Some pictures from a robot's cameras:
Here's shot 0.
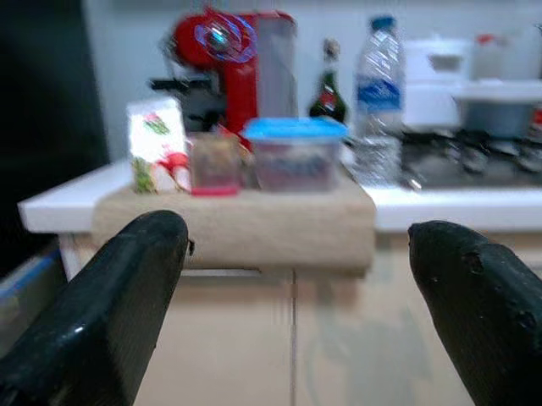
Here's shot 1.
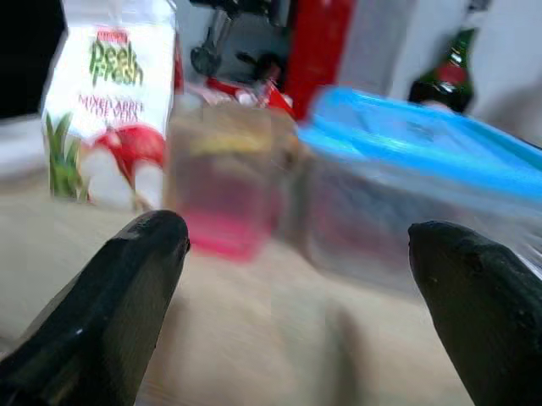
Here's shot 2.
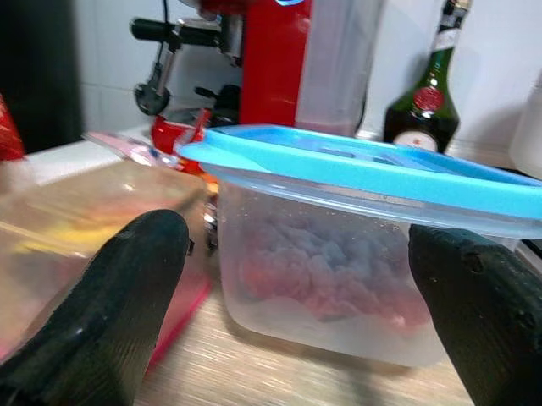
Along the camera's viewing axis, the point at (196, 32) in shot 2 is 0.451 metres out.
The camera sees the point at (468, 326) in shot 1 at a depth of 0.072 metres.
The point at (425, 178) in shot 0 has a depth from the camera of 0.472 metres.
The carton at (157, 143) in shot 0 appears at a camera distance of 0.416 metres.
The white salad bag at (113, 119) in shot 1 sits 0.192 metres from the camera.
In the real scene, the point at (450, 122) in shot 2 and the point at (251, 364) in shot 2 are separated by 0.422 metres, point to point.
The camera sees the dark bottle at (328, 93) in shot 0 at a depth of 0.770 metres.
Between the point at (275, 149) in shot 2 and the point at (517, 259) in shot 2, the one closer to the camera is the point at (517, 259) in shot 2.
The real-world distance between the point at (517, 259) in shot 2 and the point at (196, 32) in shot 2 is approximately 0.470 metres.
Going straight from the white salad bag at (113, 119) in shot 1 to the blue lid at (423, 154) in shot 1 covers 0.162 metres.
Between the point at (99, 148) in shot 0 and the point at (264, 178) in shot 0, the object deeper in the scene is the point at (99, 148) in shot 0.
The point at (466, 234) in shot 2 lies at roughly 0.088 metres from the camera.
